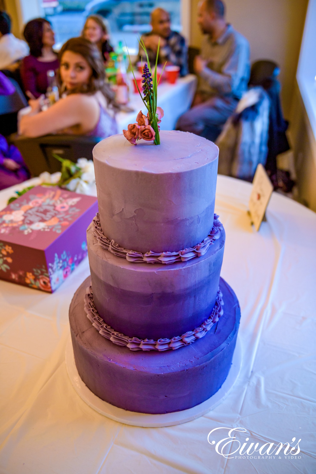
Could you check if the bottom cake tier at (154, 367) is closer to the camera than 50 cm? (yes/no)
no

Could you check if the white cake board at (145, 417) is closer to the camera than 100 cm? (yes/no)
yes

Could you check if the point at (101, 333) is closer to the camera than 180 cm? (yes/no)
yes

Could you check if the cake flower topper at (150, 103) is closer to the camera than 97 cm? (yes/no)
yes

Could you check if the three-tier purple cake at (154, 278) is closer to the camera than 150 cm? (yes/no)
yes

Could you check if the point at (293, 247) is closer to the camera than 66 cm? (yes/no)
no

